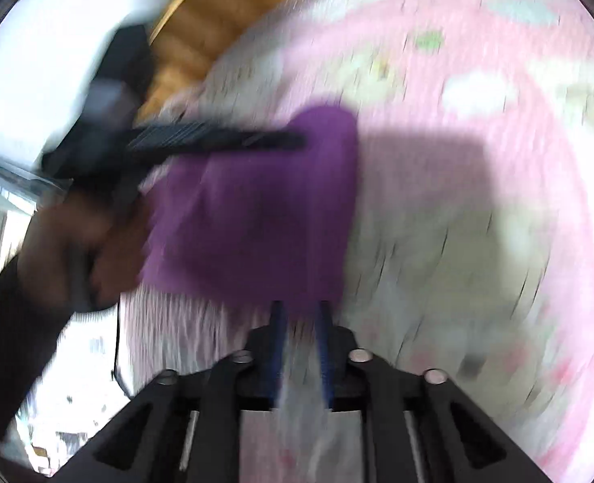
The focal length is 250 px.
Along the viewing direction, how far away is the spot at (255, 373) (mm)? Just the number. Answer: 75
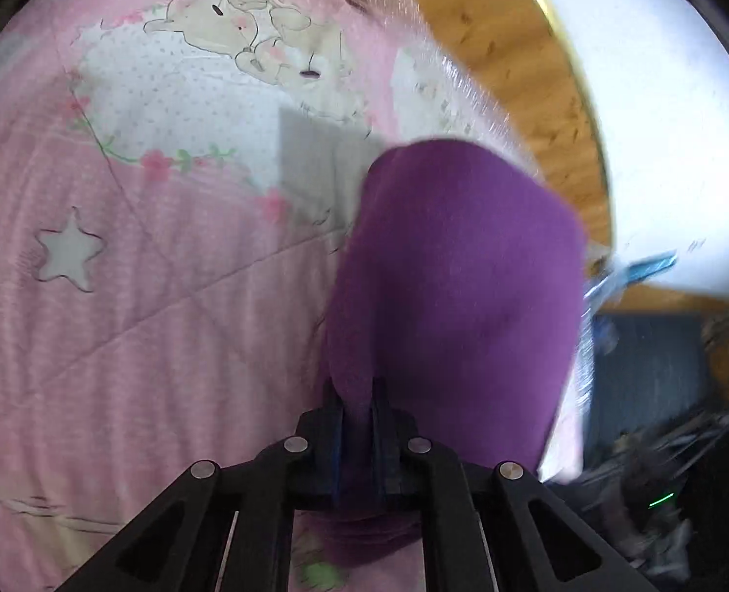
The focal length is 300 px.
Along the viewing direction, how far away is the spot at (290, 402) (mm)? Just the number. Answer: 127
